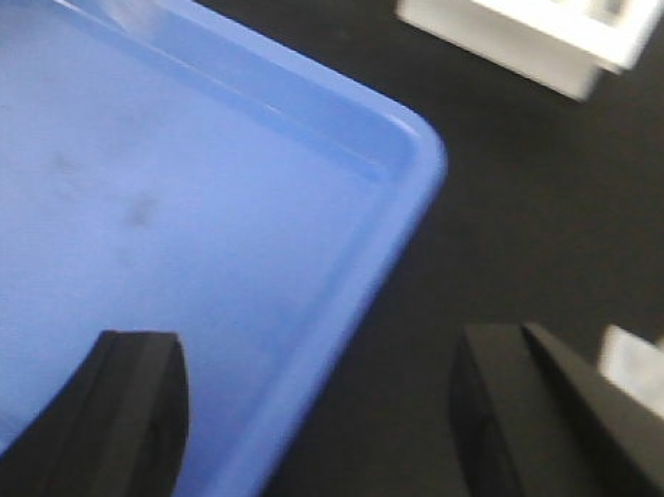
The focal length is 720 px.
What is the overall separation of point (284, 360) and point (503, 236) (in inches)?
5.69

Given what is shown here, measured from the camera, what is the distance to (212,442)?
0.307 m

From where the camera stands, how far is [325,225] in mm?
378

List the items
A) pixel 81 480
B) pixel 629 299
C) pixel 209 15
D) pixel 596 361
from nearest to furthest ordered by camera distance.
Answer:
pixel 81 480 < pixel 596 361 < pixel 629 299 < pixel 209 15

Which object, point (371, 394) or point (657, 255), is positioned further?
point (657, 255)

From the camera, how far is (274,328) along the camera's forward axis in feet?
1.118

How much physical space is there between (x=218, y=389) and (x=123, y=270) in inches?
3.02

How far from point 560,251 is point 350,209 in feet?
0.386

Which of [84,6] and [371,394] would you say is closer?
[371,394]

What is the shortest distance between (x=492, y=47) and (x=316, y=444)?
28.5cm

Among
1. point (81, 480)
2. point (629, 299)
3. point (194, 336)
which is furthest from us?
point (629, 299)

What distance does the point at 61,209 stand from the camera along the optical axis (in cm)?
36.0

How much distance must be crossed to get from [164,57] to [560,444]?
390mm

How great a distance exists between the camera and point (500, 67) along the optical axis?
475 mm

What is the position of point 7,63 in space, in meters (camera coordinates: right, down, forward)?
(-0.189, -0.108, 0.408)

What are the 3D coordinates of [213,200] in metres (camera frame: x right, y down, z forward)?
(-0.063, -0.025, 0.377)

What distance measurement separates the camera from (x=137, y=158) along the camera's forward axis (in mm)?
385

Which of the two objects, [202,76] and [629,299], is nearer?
[629,299]

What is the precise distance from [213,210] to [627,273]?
0.225 metres

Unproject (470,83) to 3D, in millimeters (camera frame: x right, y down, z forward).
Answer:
(91, -108, 462)

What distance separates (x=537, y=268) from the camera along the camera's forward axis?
0.388 m

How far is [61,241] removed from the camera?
0.350m

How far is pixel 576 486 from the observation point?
8.3 cm
